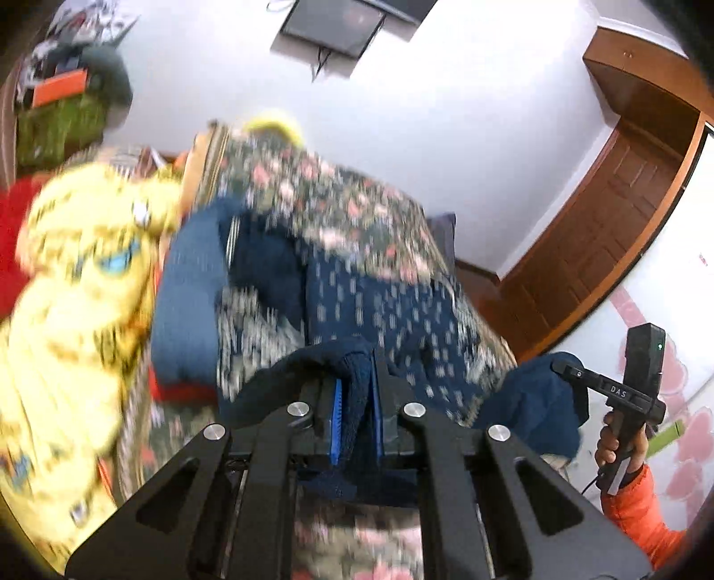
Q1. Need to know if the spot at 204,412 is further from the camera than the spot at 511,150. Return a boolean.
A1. false

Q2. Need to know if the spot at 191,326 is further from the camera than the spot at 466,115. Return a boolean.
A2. false

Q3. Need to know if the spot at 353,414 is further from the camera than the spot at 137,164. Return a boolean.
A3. false

